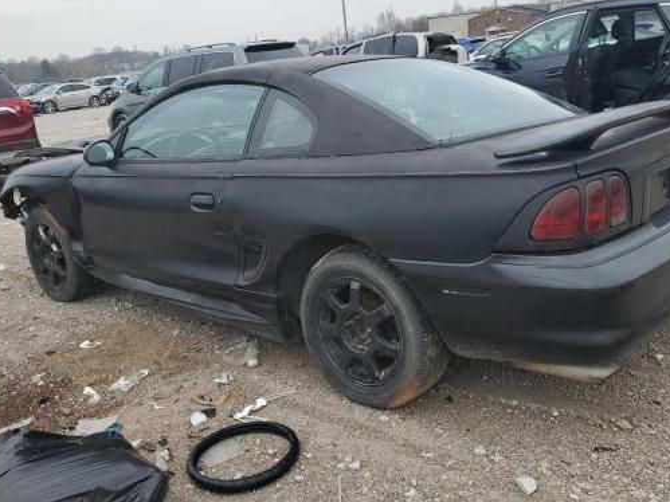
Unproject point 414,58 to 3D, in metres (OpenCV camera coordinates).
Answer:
(0.43, -1.05, 3.63)

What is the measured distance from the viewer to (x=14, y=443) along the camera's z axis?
240 centimetres

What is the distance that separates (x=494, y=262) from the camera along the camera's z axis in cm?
235

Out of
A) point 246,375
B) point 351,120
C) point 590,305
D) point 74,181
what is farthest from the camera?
point 74,181

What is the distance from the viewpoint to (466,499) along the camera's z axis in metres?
2.35

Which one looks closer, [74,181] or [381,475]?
[381,475]

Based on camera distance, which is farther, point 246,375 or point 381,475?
point 246,375

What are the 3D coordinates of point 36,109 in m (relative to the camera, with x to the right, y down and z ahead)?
(-14.99, -7.13, 34.08)

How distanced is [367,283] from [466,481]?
0.84 meters

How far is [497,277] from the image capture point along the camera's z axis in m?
2.34

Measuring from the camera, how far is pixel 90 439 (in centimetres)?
253

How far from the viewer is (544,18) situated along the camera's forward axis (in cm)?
797

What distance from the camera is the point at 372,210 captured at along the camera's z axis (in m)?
2.62

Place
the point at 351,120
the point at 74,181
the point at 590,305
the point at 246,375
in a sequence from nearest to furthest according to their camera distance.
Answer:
1. the point at 590,305
2. the point at 351,120
3. the point at 246,375
4. the point at 74,181

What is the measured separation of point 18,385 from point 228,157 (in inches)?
66.6

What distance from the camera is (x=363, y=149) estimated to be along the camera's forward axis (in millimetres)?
2754

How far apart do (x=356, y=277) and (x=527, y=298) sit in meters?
0.74

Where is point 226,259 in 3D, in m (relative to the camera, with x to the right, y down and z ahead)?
(-0.53, 0.04, 3.28)

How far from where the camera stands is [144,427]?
120 inches

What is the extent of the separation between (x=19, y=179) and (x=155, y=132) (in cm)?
144

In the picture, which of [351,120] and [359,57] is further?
[359,57]

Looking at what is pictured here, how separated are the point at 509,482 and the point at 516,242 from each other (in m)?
0.87

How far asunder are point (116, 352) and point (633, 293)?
9.25ft
